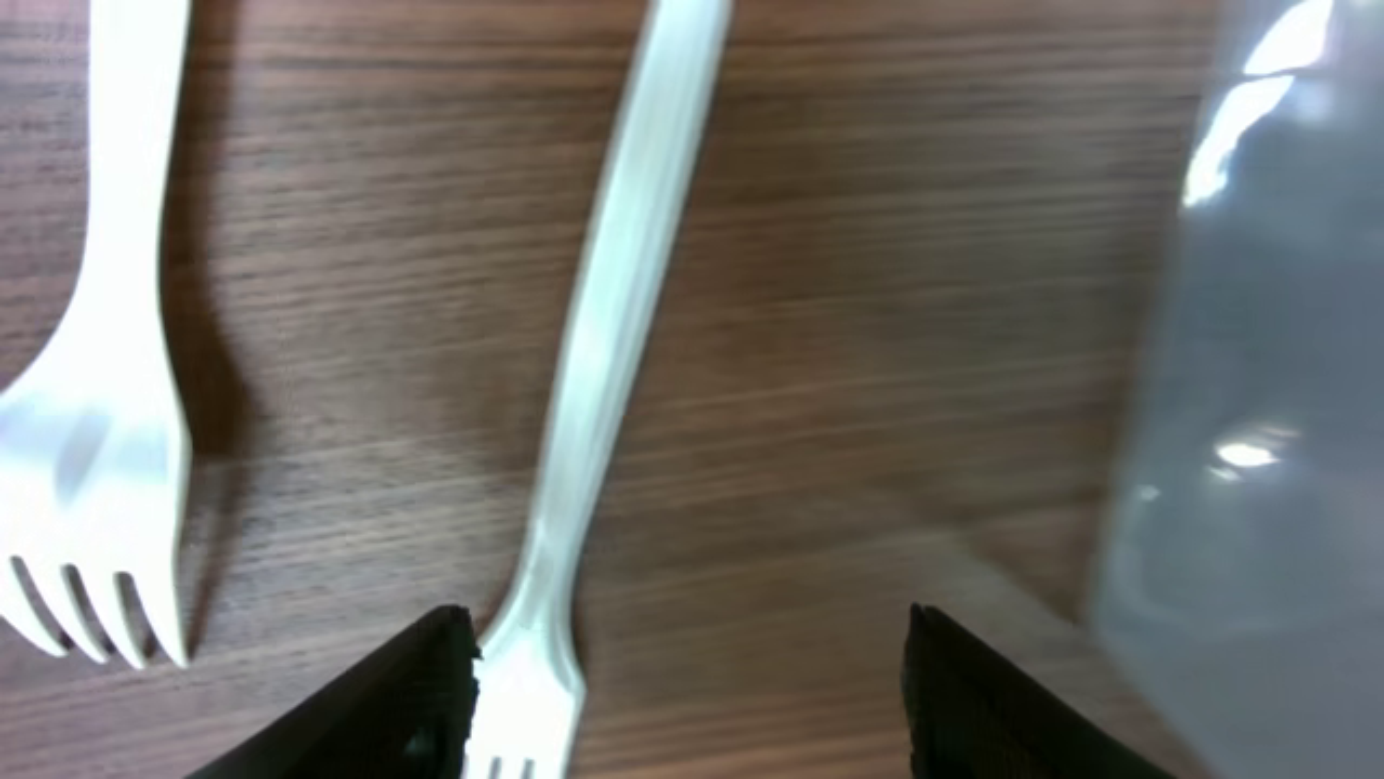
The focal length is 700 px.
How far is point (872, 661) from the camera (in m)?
0.149
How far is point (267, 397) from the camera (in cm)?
10.6
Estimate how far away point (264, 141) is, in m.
0.094
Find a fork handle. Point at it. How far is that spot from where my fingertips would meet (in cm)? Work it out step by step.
Where the fingertips would meet: at (686, 640), depth ≈ 9.5 cm
Fork handle: at (651, 154), depth ≈ 10.3 cm
Ahead = object depth - fingertip depth = 10.3 - 9.5 = 0.8 cm
Right of the fingertips ≈ -0.5 cm
Down from the fingertips ≈ -6.8 cm
Total distance = √(ahead² + right² + down²) = √(0.8² + (-0.5)² + (-6.8)²) = 6.9 cm
